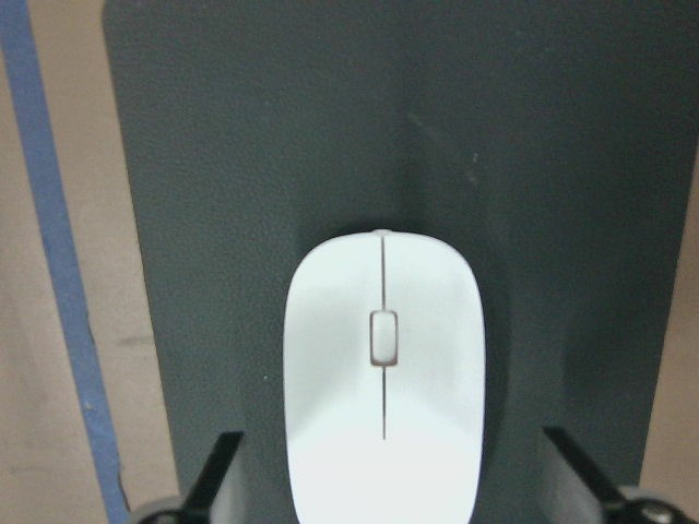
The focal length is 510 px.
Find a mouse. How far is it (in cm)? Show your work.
Location: (384, 338)
Edge pixels: (283, 376), (484, 376)
Size in the image = 484 - 283 = 201 px
Physical size ≈ 5.8 cm
Depth = focal length · physical size / size in the image = 510 · 5.8 / 201 = 14.7 cm
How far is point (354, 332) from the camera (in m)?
0.144
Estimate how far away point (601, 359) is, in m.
0.165
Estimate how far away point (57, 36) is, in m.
0.140
